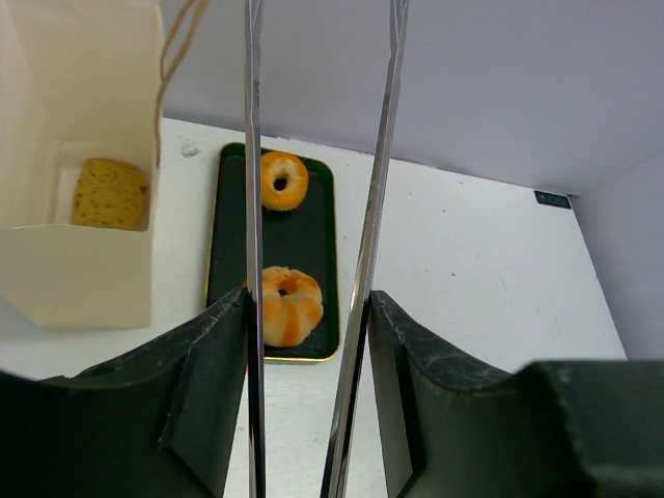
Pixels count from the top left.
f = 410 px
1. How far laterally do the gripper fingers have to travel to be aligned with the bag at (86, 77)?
Left 231 millimetres
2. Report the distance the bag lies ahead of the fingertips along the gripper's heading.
302 millimetres
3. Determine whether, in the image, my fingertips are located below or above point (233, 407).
Above
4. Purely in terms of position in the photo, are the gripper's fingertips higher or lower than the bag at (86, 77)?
Lower
